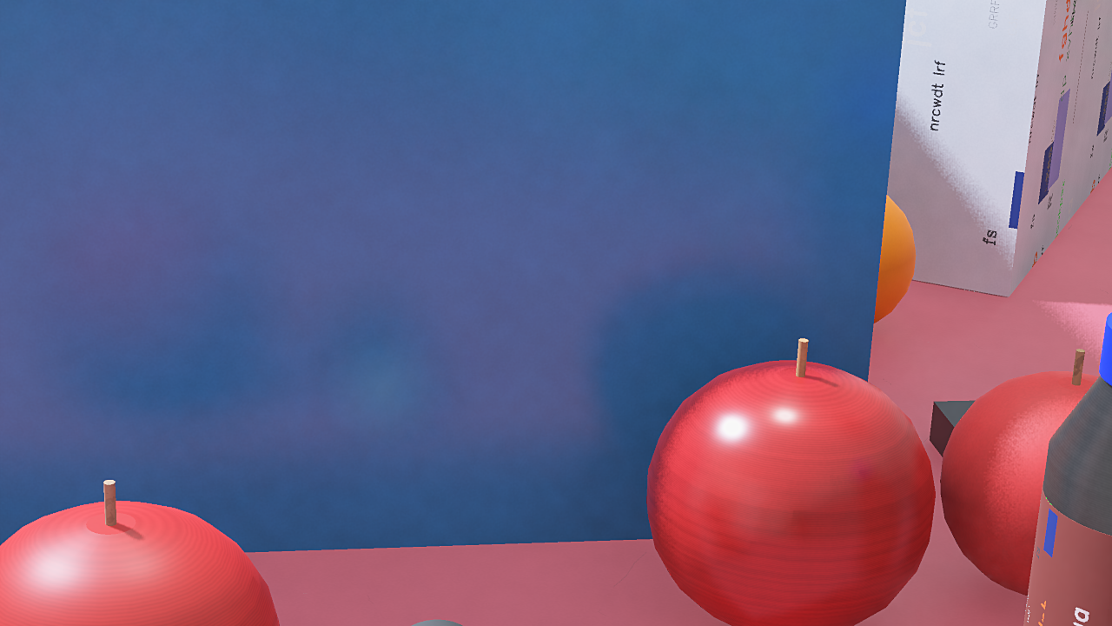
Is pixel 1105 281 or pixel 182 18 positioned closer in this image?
pixel 182 18

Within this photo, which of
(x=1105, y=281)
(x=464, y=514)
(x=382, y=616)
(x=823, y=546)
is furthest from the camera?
(x=1105, y=281)

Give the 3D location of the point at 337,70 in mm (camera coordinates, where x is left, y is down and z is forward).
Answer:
(59, -65, 548)

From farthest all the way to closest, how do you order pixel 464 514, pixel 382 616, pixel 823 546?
pixel 464 514, pixel 382 616, pixel 823 546

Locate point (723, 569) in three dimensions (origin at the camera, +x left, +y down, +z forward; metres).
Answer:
(-0.044, 0.067, 0.530)

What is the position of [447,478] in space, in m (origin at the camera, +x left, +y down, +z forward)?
(0.032, 0.048, 0.595)

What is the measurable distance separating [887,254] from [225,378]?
0.285 meters

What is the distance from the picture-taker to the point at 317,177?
0.557 meters

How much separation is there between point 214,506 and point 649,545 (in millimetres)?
129

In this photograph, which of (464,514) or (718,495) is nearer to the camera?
(718,495)

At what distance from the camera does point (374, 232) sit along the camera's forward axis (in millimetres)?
565

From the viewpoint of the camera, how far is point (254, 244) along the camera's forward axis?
0.561 m

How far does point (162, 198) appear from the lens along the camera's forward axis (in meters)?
0.553

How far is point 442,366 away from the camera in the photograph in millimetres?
583

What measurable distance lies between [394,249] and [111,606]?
16.4cm

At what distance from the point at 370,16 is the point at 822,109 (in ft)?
0.425

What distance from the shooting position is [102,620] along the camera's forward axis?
433 mm

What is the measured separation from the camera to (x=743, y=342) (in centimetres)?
59.4

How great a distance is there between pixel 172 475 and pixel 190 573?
139mm

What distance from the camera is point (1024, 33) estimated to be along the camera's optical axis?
0.792 m

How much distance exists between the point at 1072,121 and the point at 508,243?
0.400m

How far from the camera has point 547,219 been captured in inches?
22.51

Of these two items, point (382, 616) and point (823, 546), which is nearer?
point (823, 546)
